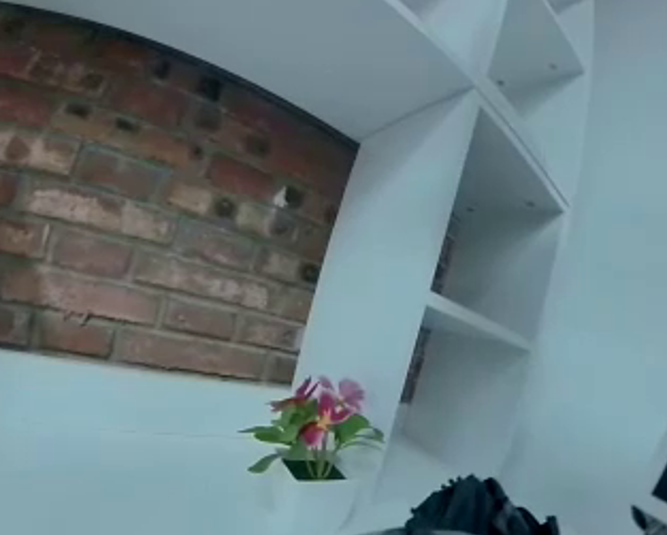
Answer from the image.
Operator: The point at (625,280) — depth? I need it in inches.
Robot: 19.0
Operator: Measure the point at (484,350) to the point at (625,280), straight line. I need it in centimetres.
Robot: 33.1
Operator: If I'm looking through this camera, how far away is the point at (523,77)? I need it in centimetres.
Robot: 65.5
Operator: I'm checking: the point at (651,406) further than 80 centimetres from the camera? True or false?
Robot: False.
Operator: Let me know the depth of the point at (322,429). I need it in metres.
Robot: 0.258
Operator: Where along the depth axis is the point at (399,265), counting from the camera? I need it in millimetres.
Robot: 375
